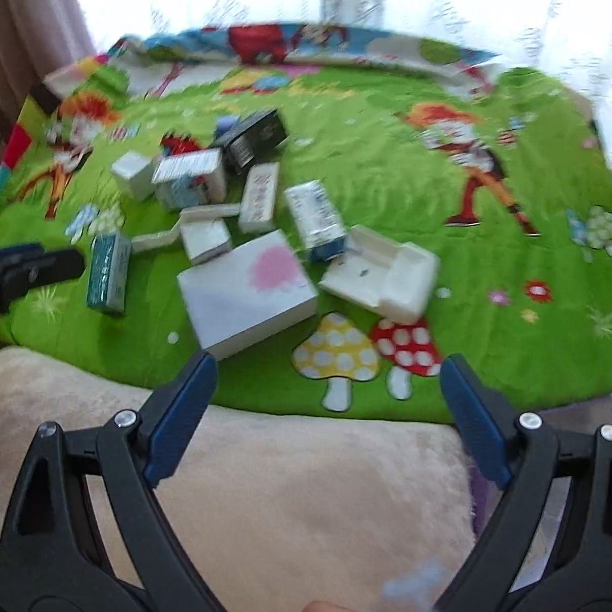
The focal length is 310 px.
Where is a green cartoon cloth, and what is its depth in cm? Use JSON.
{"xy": [467, 159], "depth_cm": 35.1}
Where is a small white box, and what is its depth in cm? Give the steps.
Position in the image: (252, 292)
Endpoints: (190, 320), (303, 269)
Size in pixels = √((303 − 190)² + (320 − 269)²) = 124 px
True size ≈ 8.8 cm
Depth = focal length × true size ÷ size in pixels = 310 × 8.8 ÷ 124 = 22.0 cm
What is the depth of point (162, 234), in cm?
26.0
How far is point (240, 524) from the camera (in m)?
0.106
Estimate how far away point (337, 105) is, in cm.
40.3
